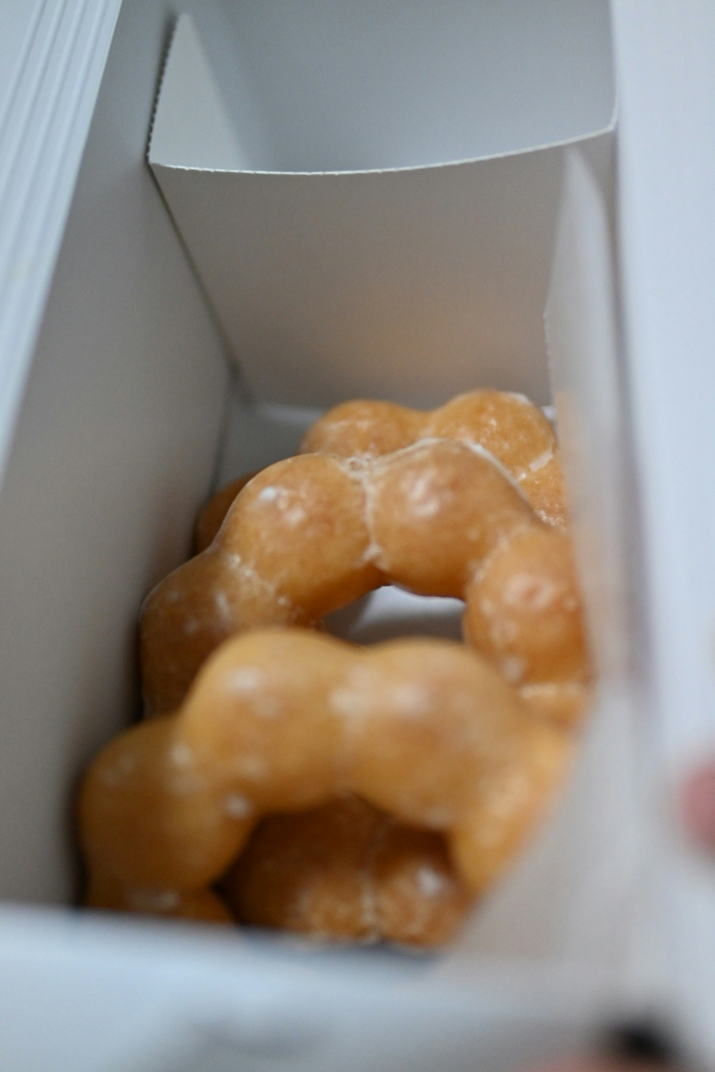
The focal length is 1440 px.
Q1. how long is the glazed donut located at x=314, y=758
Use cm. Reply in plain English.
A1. The longest measurement of the glazed donut located at x=314, y=758 is around 7.3cm.

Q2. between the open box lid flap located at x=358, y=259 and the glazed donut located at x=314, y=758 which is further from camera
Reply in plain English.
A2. For the open box lid flap located at x=358, y=259 versus the glazed donut located at x=314, y=758, the deeper object is the open box lid flap.

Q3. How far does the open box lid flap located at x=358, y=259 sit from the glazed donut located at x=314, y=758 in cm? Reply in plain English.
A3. The real-world distance between the glazed donut located at x=314, y=758 and the open box lid flap located at x=358, y=259 is approximately 12.4cm.

